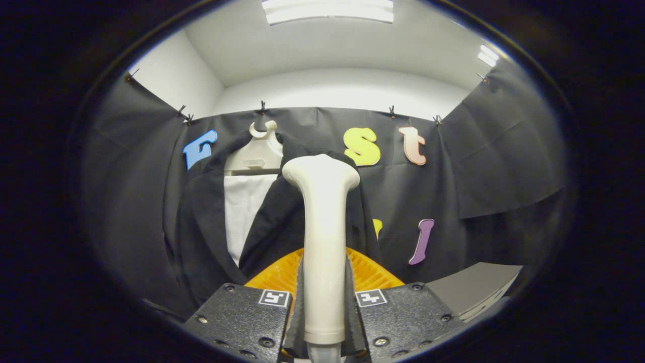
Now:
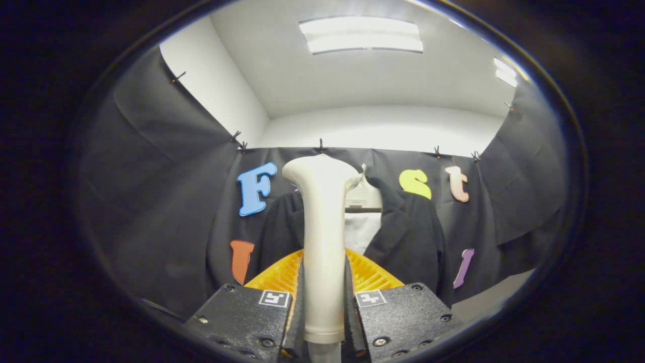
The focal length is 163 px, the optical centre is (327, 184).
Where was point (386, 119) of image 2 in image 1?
[339, 79]
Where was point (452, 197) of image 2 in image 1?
[405, 159]
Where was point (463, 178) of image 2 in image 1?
[420, 140]
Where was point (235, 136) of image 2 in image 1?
[180, 110]
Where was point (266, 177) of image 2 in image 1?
[207, 145]
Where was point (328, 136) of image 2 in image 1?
[276, 97]
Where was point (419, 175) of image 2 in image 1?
[367, 134]
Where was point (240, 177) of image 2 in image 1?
[185, 149]
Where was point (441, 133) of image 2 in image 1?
[400, 96]
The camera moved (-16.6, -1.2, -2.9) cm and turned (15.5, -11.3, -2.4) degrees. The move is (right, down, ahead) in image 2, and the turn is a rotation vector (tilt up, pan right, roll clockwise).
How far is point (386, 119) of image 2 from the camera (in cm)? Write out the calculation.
Same point in image 1: (339, 79)
Lens distortion: too large to triangulate
Estimated depth ≈ 137.0 cm
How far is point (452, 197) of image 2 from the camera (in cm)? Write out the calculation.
Same point in image 1: (405, 159)
Lens distortion: too large to triangulate
Estimated depth ≈ 74.4 cm
